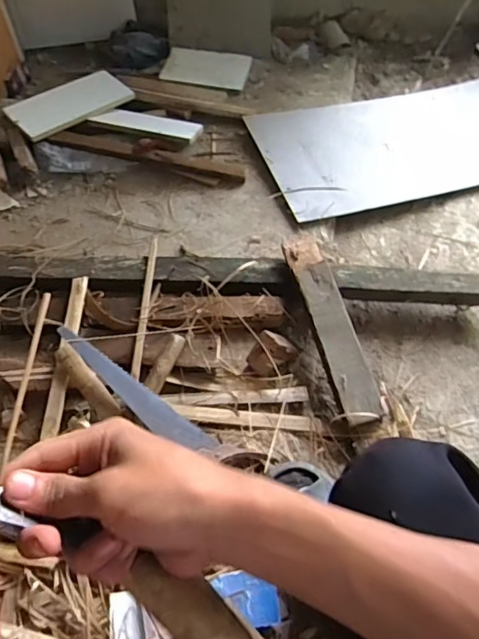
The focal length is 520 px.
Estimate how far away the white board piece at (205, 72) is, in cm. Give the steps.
Endpoints: (165, 61), (248, 74)
Actual span ≈ 23.9 cm
Span in the image = √((248 - 165)² + (74 - 61)²) = 84 px
Distance = focal length × actual span / span in the image = 520 × 23.9 / 84 = 148.0 cm
